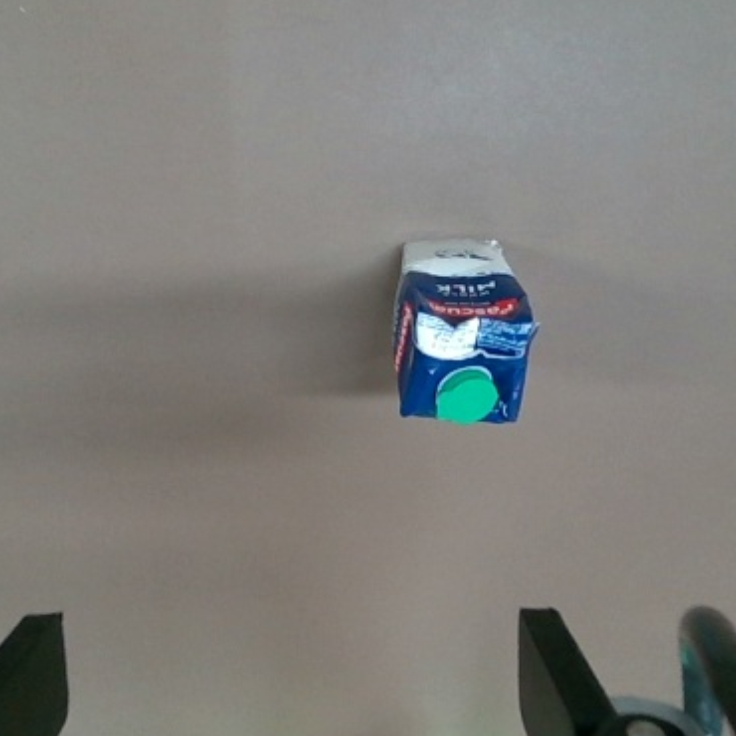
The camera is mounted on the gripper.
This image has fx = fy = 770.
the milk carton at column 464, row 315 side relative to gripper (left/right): right
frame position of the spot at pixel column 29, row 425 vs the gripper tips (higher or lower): higher
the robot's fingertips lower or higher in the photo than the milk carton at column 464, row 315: lower
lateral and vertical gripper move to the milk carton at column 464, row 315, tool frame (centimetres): right 7.9, up 4.5
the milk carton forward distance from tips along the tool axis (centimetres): 26.0
